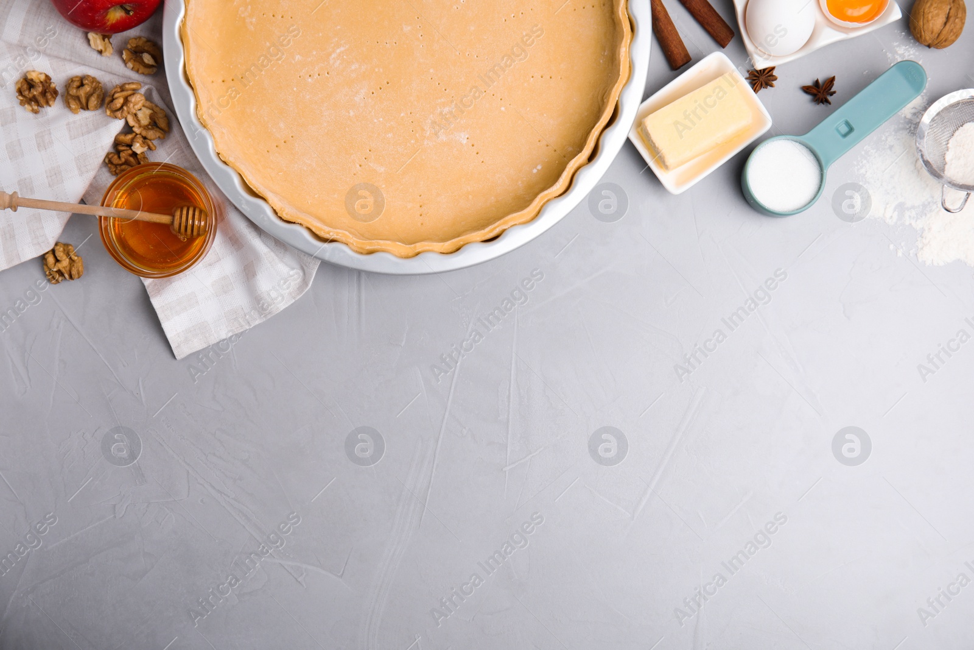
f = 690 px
What's the z-distance of the butter block from the camera? Use a full sentence.
The distance between the lens and the butter block is 43.5cm.
Find the depth of the blue plastic measuring scoop. Use a full sentence.
The distance from the camera to the blue plastic measuring scoop is 45.5cm.
Between the white square butter dish at pixel (720, 150) and the blue plastic measuring scoop at pixel (845, 128), what's the distance? Use a full sentence.
The white square butter dish at pixel (720, 150) and the blue plastic measuring scoop at pixel (845, 128) sit about 8.6cm from each other.
In this photo, does the glass honey jar lie less than 28cm from the point the shot was taken from? Answer yes or no.
no
Quick one: depth of the white square butter dish at pixel (720, 150)? Use a full sentence.
In camera coordinates, the white square butter dish at pixel (720, 150) has a depth of 44.8cm.
Range to the surface at (330, 39)? Use a full sentence.
From where the picture was taken, the surface at (330, 39) is about 38.8cm away.
What distance is the surface at (637, 320) from the camera at? Use a full sentence.
The distance between the lens and the surface at (637, 320) is 47.5cm.
If I'm looking through this camera, how far away is the surface at (688, 300)? Use a full sentence.
From the viewpoint of this photo, the surface at (688, 300) is 47.4cm away.
